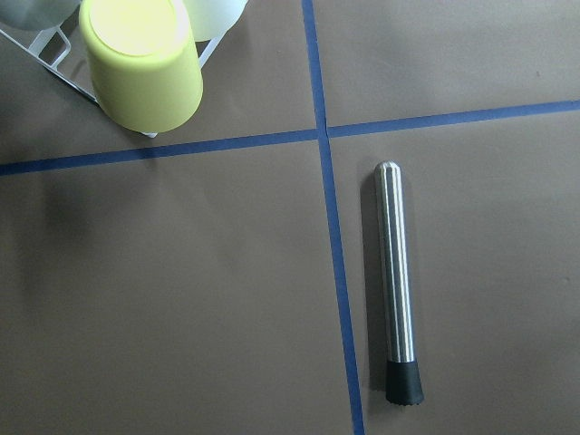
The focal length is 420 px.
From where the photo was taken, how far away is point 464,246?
38.1 centimetres

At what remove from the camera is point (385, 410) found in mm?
375

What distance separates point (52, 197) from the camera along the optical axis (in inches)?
14.69

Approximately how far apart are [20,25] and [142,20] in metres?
0.136

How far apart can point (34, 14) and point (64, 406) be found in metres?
0.316

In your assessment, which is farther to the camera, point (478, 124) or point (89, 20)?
point (478, 124)

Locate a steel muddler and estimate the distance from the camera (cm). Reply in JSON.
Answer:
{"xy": [395, 289], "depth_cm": 36.2}

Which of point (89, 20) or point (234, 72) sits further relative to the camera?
point (234, 72)

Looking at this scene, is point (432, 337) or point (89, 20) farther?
point (432, 337)

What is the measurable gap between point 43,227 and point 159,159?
11.8 cm

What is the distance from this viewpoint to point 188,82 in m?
0.263

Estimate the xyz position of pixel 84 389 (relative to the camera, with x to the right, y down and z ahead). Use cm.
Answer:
(-18.1, 14.9, 36.9)

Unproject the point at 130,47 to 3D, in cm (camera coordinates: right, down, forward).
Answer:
(-8.3, -9.0, 22.0)

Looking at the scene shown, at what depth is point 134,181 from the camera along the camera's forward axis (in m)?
0.376

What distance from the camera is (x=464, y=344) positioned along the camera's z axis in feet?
1.241

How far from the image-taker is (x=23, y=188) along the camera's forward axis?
0.373m

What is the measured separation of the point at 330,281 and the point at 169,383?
6.63 inches

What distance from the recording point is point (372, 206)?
38.0cm
